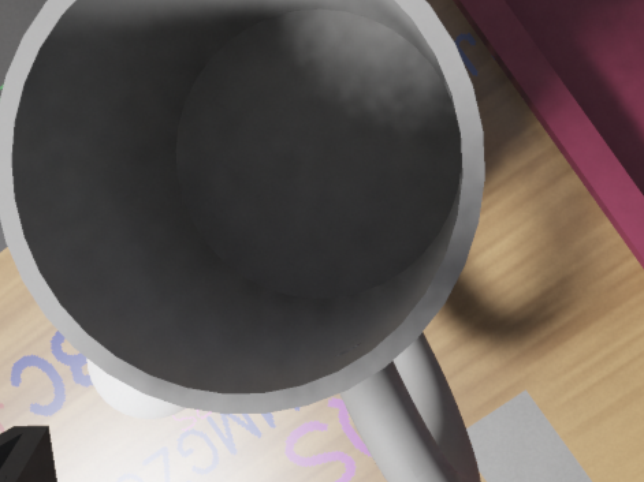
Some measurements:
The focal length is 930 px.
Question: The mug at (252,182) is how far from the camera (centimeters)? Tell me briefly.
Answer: Close to 21.3 cm.

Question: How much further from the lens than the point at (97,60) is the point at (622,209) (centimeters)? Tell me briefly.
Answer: Looks like 3.5 cm.

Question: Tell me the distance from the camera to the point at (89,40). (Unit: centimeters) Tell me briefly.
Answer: Roughly 14.7 cm.

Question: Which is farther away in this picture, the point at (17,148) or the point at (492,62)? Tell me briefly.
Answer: My answer is the point at (492,62).

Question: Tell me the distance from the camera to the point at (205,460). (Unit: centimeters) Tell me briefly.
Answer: Looks like 22.7 cm.

